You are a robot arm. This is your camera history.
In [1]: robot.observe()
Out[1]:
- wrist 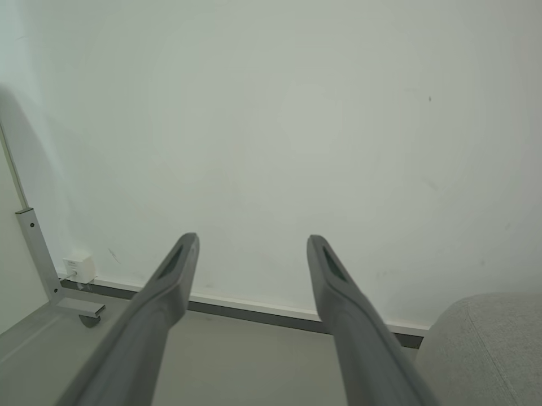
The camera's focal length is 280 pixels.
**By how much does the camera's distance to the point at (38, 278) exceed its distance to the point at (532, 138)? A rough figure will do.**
24 centimetres

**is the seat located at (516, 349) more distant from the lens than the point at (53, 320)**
no

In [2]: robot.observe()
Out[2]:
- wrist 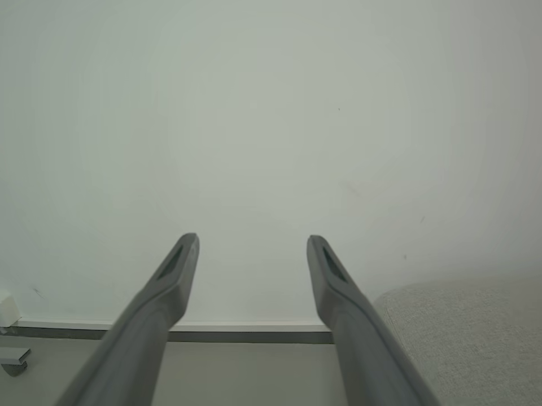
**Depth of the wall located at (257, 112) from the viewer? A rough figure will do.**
58 centimetres

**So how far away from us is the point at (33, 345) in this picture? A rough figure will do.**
76 centimetres

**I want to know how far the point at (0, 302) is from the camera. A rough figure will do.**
73 centimetres

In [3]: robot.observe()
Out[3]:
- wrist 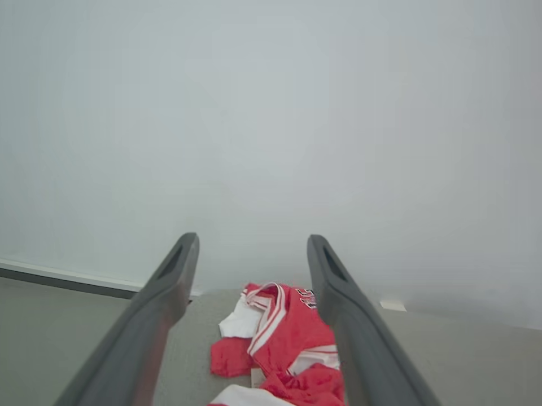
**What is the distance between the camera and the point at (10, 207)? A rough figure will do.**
65 centimetres

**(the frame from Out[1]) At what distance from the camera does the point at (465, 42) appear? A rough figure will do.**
50 centimetres

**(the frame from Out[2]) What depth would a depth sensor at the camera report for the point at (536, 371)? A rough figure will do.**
24 centimetres

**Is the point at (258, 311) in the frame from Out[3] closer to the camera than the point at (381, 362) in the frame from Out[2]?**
no

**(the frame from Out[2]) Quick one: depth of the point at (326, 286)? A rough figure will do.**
9 centimetres

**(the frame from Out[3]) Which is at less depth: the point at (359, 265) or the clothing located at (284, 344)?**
the clothing located at (284, 344)

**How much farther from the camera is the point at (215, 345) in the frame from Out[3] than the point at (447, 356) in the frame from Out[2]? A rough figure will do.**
8 centimetres

